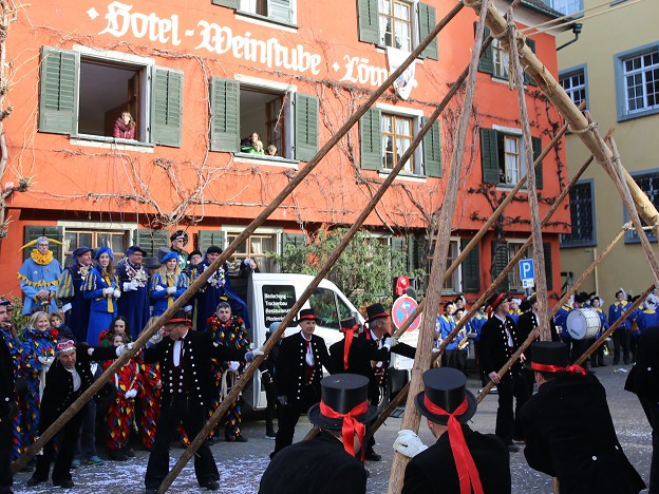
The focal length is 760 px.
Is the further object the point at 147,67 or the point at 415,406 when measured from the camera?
the point at 147,67

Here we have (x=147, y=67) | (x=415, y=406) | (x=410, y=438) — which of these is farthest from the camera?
(x=147, y=67)

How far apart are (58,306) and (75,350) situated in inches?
78.8

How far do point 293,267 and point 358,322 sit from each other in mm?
6750

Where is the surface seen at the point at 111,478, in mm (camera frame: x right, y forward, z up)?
(-2344, 8318, -2485)

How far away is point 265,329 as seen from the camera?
11383 mm

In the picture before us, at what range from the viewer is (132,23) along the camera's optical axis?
15.1 metres

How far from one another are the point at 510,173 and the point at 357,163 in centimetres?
632

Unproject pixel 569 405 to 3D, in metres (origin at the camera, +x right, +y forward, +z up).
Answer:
(1.40, 4.47, -0.92)

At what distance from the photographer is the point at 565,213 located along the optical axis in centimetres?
2373

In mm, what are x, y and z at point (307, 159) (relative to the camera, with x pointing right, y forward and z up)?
(-501, 17529, 2027)

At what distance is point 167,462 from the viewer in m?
7.76

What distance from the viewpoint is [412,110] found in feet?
65.4

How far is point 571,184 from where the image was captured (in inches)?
340

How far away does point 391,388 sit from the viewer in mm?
10300

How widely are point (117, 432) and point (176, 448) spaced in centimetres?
88

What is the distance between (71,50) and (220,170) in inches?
148

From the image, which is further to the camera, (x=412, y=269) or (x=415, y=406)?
(x=412, y=269)

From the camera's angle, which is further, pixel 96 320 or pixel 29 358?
pixel 96 320

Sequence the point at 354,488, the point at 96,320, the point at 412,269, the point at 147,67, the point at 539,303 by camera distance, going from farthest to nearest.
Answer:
the point at 412,269
the point at 147,67
the point at 96,320
the point at 539,303
the point at 354,488

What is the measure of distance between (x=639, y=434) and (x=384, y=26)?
42.0 feet

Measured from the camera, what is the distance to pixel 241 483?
315 inches

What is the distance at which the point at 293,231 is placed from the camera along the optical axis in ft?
56.6
